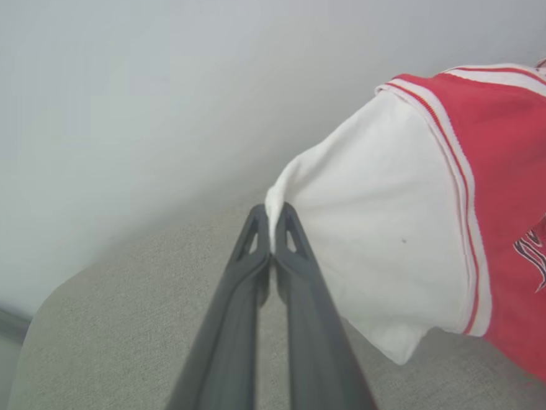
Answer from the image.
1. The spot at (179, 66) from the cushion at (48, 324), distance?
0.41 metres
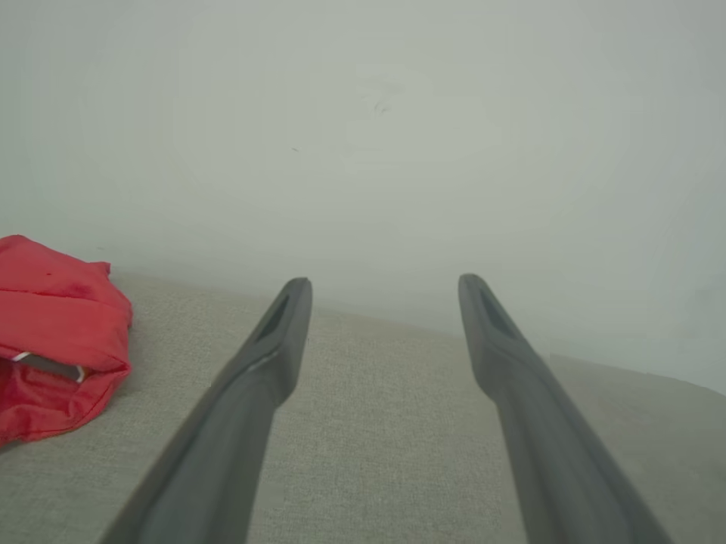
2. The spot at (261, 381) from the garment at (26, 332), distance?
0.27 metres
